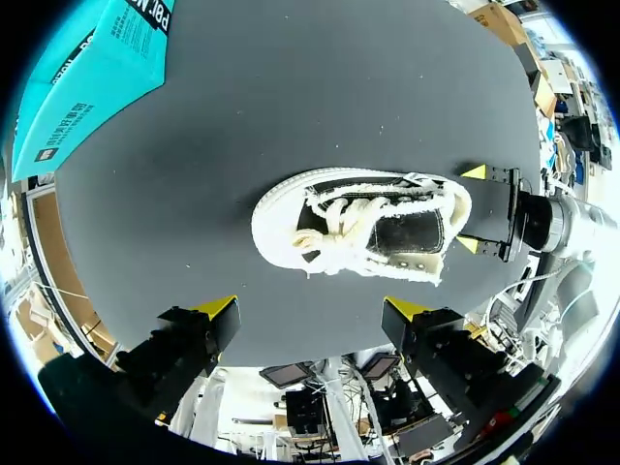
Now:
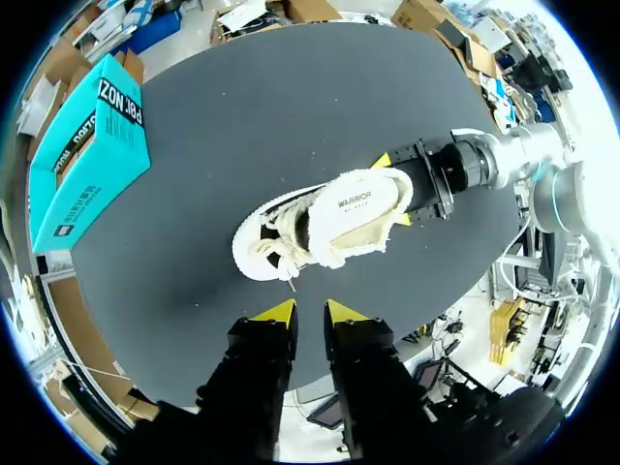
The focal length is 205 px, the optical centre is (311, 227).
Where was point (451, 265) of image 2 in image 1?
[459, 291]
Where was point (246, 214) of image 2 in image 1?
[282, 177]
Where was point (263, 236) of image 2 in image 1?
[304, 223]
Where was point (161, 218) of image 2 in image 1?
[163, 152]
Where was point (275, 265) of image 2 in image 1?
[308, 260]
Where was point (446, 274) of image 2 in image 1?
[451, 297]
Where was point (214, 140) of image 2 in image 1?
[261, 68]
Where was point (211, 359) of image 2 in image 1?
hidden
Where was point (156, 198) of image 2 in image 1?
[162, 124]
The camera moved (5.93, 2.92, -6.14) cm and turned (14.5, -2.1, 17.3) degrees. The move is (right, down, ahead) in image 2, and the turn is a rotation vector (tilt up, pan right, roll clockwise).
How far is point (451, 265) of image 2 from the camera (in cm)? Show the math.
In image 1: (459, 291)
Lens distortion: too large to triangulate
Depth by eye ≈ 33.5 cm
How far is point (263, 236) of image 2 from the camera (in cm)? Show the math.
In image 1: (304, 223)
Lens distortion: small
Corrected for the turn = (304, 223) rotated by (-14.5, 2.1, -17.3) degrees = (318, 276)
Disparity in x = 318 - 263 = 55 px
Pixels from centre = 318 - 311 = 7 px
Depth = (focal length × move right - pixels from centre × move ahead) / disparity = (205 × 5.93 - 7 × (-6.14)) / 55 = (1215.65 - (-42.98)) / 55 = 1258.63 / 55 = 22.9 cm
